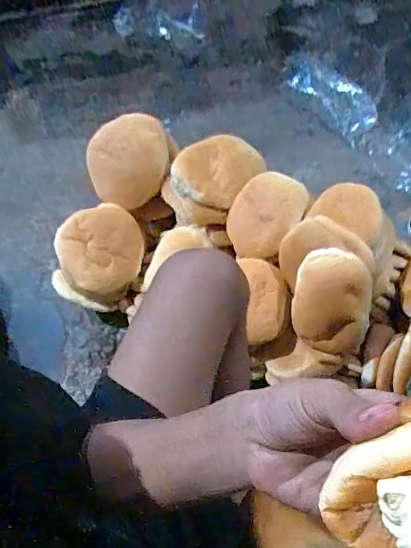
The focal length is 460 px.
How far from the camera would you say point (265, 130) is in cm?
149.8

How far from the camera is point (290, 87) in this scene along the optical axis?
1.467m

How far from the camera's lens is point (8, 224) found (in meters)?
1.509

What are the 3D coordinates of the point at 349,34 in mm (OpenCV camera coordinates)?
(443, -637, 1534)

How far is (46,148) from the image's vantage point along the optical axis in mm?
1561

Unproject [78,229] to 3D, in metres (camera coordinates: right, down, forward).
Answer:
(-0.222, -0.056, 1.044)

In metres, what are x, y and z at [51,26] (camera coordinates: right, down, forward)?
(-0.405, -0.671, 1.867)

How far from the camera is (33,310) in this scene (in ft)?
4.254

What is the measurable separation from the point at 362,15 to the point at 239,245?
92.6 cm

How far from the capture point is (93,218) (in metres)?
1.054

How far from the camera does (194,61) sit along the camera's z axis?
179.8 cm

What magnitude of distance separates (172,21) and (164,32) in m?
0.037

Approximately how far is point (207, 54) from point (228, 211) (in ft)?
3.064

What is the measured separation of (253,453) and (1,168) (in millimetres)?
1518

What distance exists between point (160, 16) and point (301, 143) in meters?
0.552

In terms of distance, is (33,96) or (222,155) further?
(33,96)

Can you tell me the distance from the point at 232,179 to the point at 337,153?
46.0 centimetres

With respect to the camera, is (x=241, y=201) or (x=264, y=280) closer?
(x=264, y=280)

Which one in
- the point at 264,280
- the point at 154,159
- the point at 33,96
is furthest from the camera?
the point at 33,96

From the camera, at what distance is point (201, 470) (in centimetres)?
24.2

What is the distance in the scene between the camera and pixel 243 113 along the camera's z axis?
151.9cm

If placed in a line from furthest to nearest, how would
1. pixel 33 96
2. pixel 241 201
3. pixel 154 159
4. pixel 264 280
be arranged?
pixel 33 96 → pixel 154 159 → pixel 241 201 → pixel 264 280
